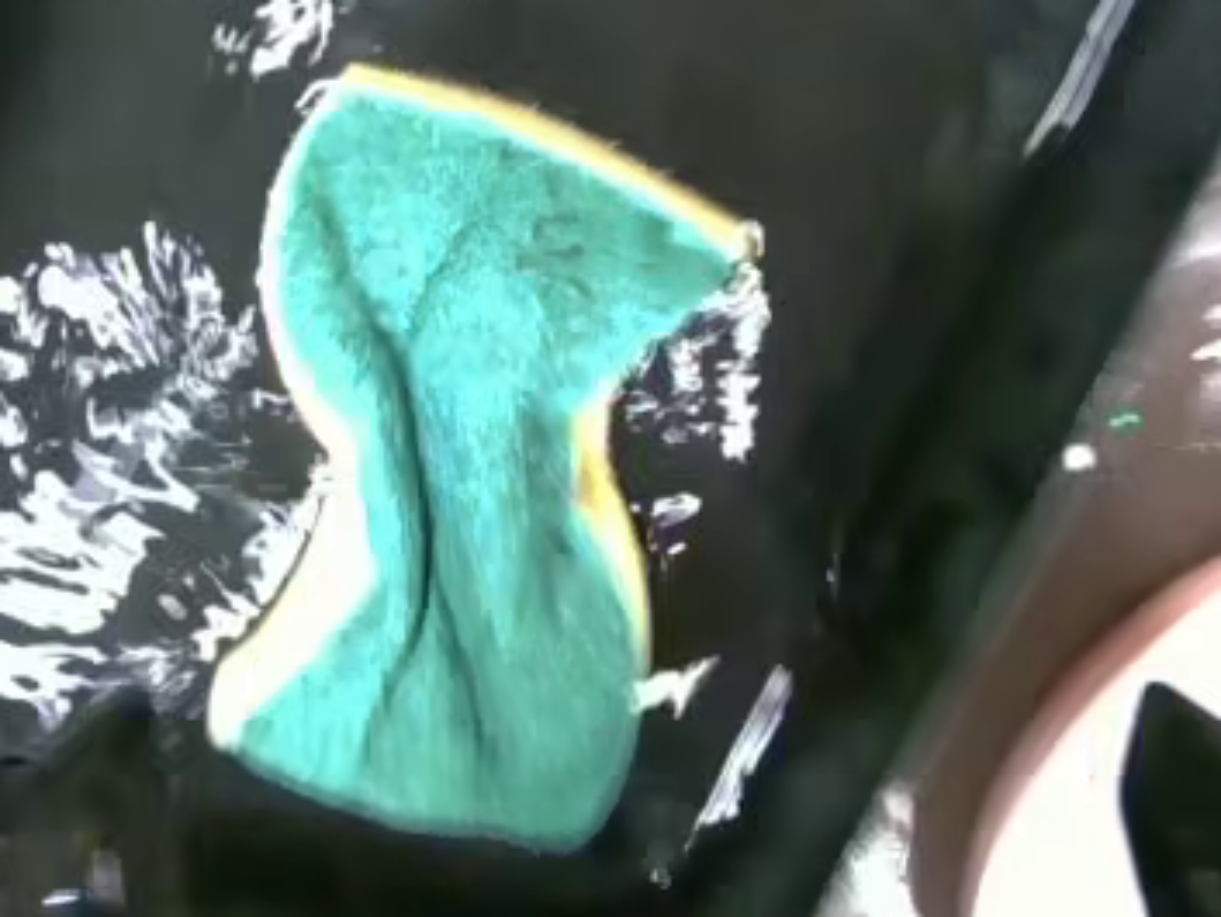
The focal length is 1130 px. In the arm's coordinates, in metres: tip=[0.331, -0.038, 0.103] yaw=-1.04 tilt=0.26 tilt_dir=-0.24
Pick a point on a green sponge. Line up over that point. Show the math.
Green sponge: pixel (489, 257)
Where the gripper would land: (546, 418)
Gap right in the picture ≈ -0.008 m
Gap up in the picture ≈ 0.027 m
Picture right, in the arm's axes = (cos(yaw), sin(yaw)) = (cos(-1.04), sin(-1.04)) = (0.506, -0.862)
Picture up, in the arm's axes = (-sin(yaw), cos(yaw)) = (0.862, 0.506)
Move = gap right * picture right + gap up * picture up = -0.008 * (0.506, -0.862) + 0.027 * (0.862, 0.506) = (0.019, 0.021) m
Goal = tip + move = (0.331, -0.038) + (0.019, 0.021) = (0.350, -0.017) m
Distance to move = sqrt(0.019^2 + 0.021^2) = 0.028 m
Lined up before the move (within 0.02 m)? 0.028 >= 0.02, so no
